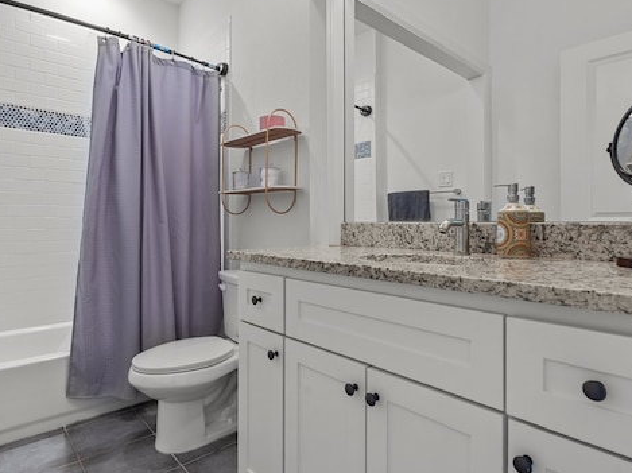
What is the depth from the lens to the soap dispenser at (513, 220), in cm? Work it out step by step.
Opposite edges: (513, 183), (513, 258)
Real size across the view ≈ 20.8 cm
Size in the image = 258 − 183 = 75 px
Focal length ≈ 390 px
Distance from the camera = focal length × real size ÷ size in the image = 390 × 20.8 ÷ 75 = 108.2 cm
